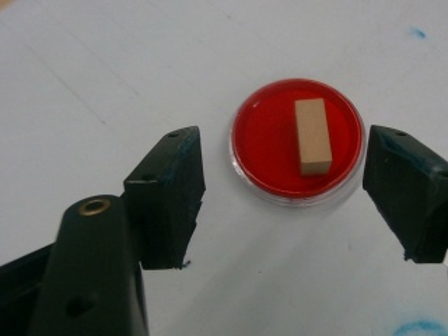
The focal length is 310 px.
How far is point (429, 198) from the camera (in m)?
0.078
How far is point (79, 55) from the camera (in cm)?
22.9
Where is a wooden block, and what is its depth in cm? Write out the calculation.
Location: (312, 139)
Edges: (298, 138), (328, 135)
Size in pixels = sqrt((328 - 298)**2 + (138 - 135)**2) = 30 px
Physical size ~ 1.4 cm
Depth = focal length * physical size / size in pixels = 310 * 1.4 / 30 = 14.5 cm
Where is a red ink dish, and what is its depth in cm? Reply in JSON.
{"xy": [263, 142], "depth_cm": 17.9}
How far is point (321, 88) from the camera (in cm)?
18.7
